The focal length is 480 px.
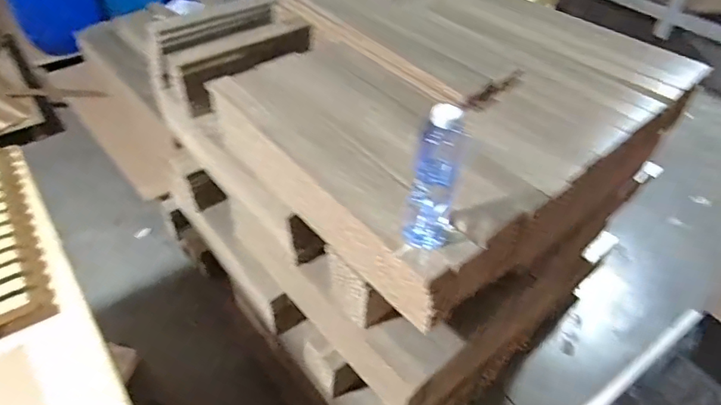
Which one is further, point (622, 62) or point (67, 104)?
point (67, 104)

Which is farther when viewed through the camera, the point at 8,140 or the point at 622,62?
the point at 8,140

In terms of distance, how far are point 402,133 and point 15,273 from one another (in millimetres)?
681

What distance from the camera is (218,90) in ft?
3.349

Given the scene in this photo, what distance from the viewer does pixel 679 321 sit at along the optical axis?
4.754 ft

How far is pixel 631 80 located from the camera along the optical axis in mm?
1099

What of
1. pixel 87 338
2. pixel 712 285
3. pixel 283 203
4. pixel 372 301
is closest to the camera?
pixel 87 338

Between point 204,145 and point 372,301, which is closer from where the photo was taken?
point 372,301

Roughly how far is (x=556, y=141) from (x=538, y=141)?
0.037m

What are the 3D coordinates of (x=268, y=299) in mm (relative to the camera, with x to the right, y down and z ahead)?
(-233, 246, 1207)

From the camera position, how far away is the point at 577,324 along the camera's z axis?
5.291 ft

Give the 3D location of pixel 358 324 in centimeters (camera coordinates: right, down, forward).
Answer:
(-0.4, 24.7, 96.1)

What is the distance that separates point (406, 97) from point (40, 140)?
2054 millimetres

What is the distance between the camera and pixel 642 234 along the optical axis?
1934 millimetres

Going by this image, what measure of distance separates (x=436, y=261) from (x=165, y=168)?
1467mm

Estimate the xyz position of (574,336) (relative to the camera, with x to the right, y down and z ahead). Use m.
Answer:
(0.710, 0.445, 1.582)

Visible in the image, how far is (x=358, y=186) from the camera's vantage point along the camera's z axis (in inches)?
32.15

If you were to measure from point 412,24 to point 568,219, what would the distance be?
66.6 centimetres

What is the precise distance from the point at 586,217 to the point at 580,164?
53.9cm

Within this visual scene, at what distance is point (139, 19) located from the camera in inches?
87.71

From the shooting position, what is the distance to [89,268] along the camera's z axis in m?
1.684

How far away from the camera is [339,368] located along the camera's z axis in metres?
1.066

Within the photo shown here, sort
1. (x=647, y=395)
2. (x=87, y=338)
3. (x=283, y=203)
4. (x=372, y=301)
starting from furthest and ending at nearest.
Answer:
(x=647, y=395) → (x=283, y=203) → (x=372, y=301) → (x=87, y=338)
